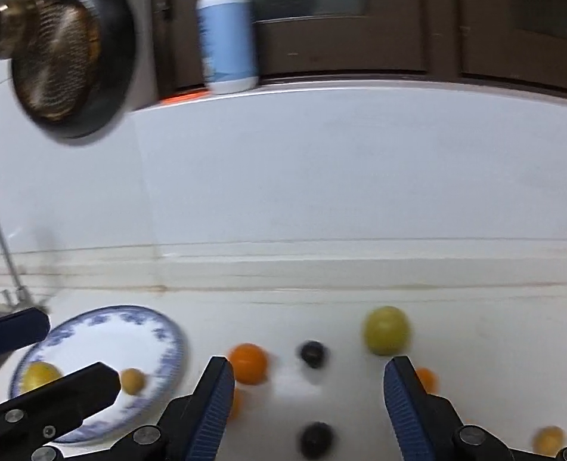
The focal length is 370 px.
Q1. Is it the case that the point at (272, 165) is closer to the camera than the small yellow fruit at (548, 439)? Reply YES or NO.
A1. NO.

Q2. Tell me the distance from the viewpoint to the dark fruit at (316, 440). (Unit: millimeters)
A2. It's roughly 237 millimeters from the lens.

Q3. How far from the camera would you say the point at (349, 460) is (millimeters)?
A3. Somewhere near 235 millimeters.

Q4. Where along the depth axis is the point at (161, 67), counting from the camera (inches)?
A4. About 17.9 inches from the camera.

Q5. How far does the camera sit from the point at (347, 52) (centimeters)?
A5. Looks like 41.7 centimeters.

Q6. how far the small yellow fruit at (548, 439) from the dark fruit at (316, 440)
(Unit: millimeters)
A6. 185 millimeters or so.

